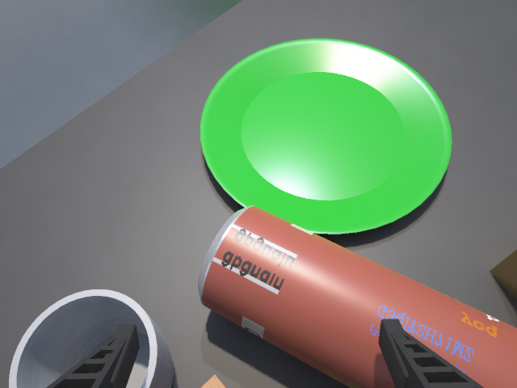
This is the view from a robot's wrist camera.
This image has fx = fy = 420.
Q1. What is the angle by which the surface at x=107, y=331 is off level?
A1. 81 deg.

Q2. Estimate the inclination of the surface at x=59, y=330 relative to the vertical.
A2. 2 deg.

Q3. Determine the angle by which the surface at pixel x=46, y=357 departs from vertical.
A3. 3 deg.

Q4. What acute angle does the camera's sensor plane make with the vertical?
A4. 59 deg.

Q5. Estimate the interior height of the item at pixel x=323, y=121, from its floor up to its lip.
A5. 0.008 m.

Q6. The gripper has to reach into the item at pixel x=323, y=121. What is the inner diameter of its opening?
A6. 0.152 m.

